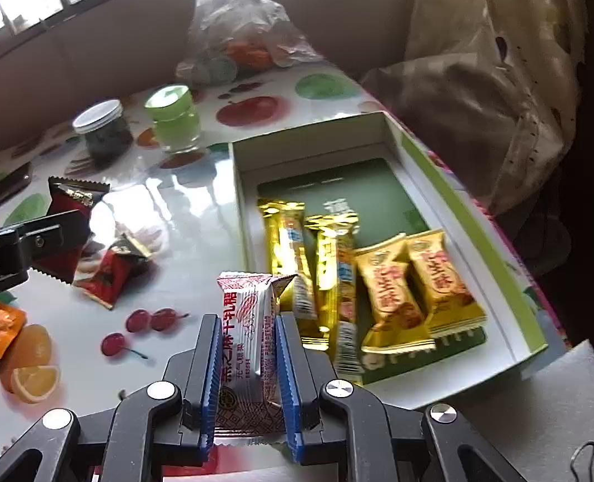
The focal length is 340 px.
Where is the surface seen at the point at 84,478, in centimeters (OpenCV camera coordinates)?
(-4.6, 5.7, 5.3)

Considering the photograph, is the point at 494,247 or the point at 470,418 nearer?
the point at 470,418

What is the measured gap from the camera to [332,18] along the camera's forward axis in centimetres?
57.8

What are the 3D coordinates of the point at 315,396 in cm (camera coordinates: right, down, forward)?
(0.6, 3.9, 7.9)

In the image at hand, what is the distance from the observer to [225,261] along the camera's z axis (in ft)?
0.816

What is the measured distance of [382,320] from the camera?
18.0 centimetres

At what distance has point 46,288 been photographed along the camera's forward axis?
0.246 m

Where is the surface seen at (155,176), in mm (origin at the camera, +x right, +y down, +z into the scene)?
(-151, -70, 341)

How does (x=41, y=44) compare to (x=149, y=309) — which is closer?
(x=149, y=309)

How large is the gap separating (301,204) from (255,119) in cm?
17.7

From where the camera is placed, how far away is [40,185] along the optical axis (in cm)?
37.7

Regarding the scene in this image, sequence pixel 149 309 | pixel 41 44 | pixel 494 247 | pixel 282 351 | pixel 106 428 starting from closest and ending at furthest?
pixel 106 428
pixel 282 351
pixel 494 247
pixel 149 309
pixel 41 44

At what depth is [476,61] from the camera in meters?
0.486

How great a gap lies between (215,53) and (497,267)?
1.622 feet

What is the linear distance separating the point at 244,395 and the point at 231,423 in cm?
1.1

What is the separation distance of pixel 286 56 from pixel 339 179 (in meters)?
0.266

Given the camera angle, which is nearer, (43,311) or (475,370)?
(475,370)

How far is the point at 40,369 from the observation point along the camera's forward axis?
19.2 cm

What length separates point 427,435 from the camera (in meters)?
0.067

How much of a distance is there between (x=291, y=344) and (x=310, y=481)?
0.312 ft

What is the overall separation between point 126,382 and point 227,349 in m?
0.125

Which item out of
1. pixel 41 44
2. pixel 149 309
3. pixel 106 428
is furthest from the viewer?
pixel 41 44

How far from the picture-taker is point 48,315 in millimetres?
227
